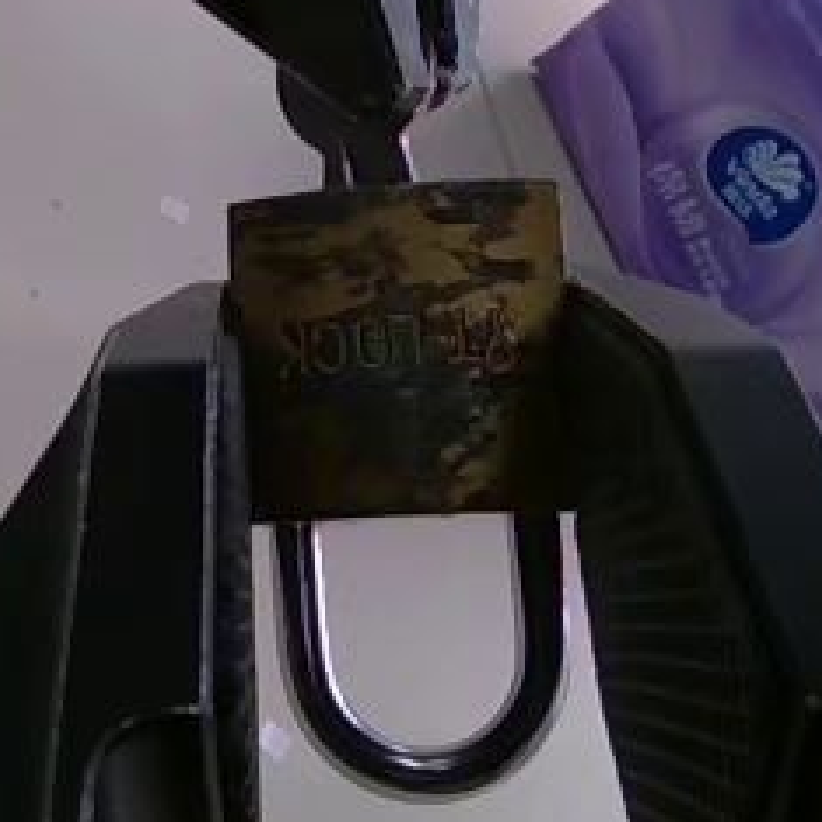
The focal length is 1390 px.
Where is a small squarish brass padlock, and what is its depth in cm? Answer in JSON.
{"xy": [400, 344], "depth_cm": 9.5}
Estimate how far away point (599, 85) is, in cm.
34.7
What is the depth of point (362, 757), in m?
0.100
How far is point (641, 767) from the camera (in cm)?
7.8
